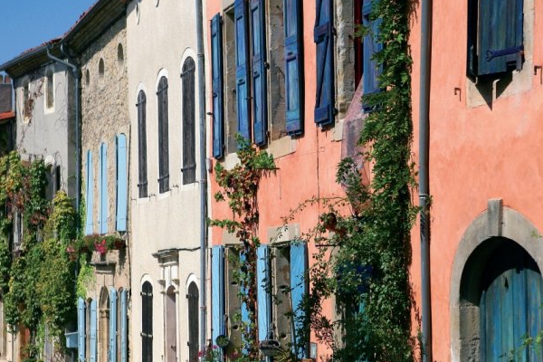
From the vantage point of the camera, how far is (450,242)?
9.42 meters

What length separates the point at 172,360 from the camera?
58.8ft

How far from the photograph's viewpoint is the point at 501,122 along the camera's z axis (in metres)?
8.57

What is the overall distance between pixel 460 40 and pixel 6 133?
2191 centimetres

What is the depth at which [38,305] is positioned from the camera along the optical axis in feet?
86.3

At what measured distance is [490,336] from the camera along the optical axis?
9.00m

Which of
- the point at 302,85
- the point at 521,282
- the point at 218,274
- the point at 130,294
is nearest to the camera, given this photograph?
the point at 521,282

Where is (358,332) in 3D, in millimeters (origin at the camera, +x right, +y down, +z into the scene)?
(739, 1283, 10401)

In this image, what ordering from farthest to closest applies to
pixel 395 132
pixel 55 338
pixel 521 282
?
pixel 55 338, pixel 395 132, pixel 521 282

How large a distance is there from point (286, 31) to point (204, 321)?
451cm

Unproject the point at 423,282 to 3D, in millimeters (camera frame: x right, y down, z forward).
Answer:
(1218, 818, 9865)

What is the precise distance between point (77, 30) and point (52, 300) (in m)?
5.39

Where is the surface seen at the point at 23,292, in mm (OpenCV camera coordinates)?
(-5482, 2470, 27405)

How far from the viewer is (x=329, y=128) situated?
11921mm

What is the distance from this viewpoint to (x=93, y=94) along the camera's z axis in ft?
77.5

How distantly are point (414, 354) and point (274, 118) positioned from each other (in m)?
4.23

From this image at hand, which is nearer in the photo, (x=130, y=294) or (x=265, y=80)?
(x=265, y=80)

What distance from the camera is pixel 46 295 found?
25.3m

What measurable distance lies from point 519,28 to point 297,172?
5.02m

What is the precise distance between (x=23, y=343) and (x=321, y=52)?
17615 mm

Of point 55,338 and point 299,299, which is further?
point 55,338

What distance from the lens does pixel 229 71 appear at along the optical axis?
15.1m

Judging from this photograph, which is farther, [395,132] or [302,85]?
[302,85]
